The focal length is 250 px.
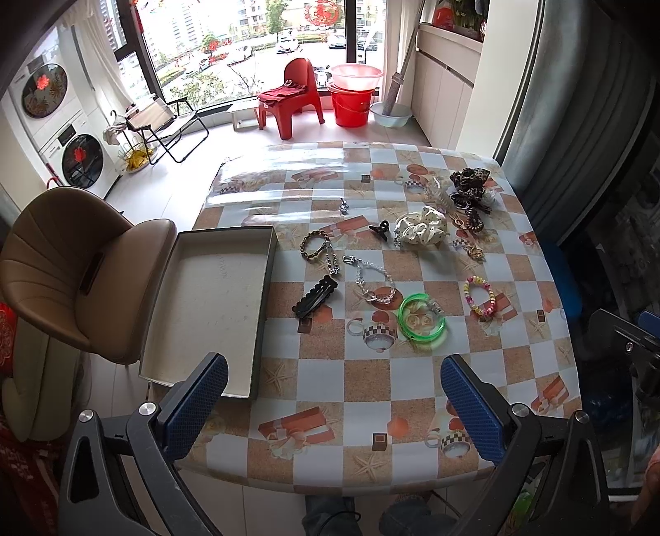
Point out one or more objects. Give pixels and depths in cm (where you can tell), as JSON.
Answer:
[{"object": "leopard scrunchie", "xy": [470, 180], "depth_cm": 47.5}, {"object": "red chair", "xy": [292, 102], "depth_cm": 141.3}, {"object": "empty grey box", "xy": [210, 305], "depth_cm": 39.9}, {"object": "cream scrunchie", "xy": [421, 228], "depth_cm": 41.8}, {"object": "silver chain", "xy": [373, 283]}, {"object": "colourful bead bracelet", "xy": [479, 296]}]

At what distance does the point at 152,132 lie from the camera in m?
1.298

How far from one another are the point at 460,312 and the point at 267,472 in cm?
38.3

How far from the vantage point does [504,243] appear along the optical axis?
1.464ft

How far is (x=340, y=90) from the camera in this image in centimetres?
138.0

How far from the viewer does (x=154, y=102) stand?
4.479 ft

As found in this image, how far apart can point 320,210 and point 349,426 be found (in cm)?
39.3

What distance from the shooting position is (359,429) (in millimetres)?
304

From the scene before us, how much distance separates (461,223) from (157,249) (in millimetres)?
814

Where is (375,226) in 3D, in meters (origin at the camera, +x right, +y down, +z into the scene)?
(0.079, -0.101, 0.455)

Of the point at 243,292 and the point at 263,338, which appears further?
the point at 243,292

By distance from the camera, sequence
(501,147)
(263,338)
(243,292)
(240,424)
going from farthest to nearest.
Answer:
1. (501,147)
2. (243,292)
3. (263,338)
4. (240,424)

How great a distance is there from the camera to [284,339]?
37.4 centimetres

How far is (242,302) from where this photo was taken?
40.1 cm

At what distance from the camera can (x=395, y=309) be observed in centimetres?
39.1

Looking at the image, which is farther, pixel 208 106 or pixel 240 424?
pixel 208 106

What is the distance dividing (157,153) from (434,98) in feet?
7.673

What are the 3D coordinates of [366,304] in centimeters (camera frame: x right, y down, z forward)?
(5.2, 3.5, 39.6)
